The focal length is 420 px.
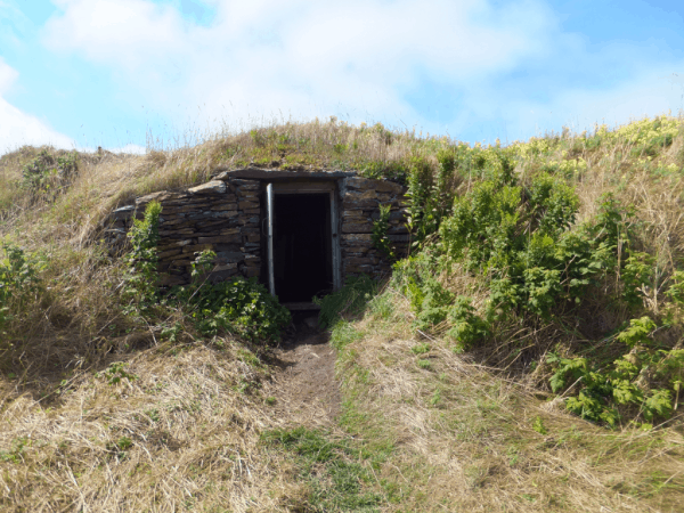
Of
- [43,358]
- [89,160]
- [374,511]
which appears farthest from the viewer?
[89,160]

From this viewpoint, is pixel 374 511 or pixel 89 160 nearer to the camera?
pixel 374 511

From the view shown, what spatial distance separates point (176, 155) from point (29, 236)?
8.63 ft

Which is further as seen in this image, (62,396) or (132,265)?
(132,265)

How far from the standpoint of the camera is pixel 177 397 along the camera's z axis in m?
4.29

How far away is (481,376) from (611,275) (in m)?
1.93

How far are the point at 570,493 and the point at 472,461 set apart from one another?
72cm

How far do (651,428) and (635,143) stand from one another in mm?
5112

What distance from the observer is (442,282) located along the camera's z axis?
535 centimetres

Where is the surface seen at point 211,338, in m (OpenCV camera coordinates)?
(-1.67, 1.04, 5.41)

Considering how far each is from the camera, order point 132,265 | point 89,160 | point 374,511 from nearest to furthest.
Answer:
point 374,511 < point 132,265 < point 89,160

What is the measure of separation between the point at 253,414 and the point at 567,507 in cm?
281

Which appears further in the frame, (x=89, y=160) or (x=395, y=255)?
(x=89, y=160)

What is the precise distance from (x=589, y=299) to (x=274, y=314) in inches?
158

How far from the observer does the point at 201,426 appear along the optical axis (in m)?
3.99

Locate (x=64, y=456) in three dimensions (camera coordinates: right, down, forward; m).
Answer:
(-2.31, 1.67, 3.52)

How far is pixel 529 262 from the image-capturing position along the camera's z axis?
432 cm

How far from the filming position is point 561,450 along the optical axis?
3539 mm

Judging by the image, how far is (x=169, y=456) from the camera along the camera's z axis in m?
3.63

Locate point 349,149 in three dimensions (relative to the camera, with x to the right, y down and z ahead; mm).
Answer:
(134, -1935, 7684)

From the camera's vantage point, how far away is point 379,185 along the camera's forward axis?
6930 mm

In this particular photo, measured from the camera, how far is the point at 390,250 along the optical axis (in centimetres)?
680

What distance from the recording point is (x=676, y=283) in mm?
4430
